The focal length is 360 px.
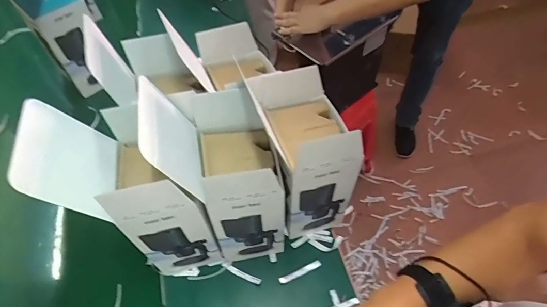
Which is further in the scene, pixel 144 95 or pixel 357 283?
pixel 357 283

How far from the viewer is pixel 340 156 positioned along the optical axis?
52.9 centimetres

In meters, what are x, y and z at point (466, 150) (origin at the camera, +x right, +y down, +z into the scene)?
(0.935, -0.014, 1.722)

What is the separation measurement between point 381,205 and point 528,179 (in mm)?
700

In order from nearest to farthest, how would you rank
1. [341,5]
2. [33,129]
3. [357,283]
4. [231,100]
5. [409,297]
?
[409,297] → [33,129] → [231,100] → [341,5] → [357,283]

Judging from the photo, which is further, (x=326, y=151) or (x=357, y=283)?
(x=357, y=283)

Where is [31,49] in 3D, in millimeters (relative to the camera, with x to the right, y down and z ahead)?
(-991, -425, 1512)

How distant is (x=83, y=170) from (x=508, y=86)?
203.9cm

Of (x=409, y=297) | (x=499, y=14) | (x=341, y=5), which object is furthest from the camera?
(x=499, y=14)

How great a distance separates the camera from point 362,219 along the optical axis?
1.550 metres

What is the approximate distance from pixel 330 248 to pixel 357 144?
0.269 m

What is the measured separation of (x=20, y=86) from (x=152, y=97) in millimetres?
1391

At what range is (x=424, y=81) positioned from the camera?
149.0cm

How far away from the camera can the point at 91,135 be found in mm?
530

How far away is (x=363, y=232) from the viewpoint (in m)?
1.522

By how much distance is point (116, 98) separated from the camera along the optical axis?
531 mm

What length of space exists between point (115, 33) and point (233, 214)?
39.32 inches

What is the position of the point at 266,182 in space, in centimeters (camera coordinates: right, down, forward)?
(-0.9, 4.0, 48.4)

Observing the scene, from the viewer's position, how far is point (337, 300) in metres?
0.640

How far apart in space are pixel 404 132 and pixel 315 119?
50.04 inches

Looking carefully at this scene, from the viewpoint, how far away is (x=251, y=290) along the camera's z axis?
662 millimetres

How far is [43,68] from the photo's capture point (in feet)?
5.153

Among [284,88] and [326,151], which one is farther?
[284,88]
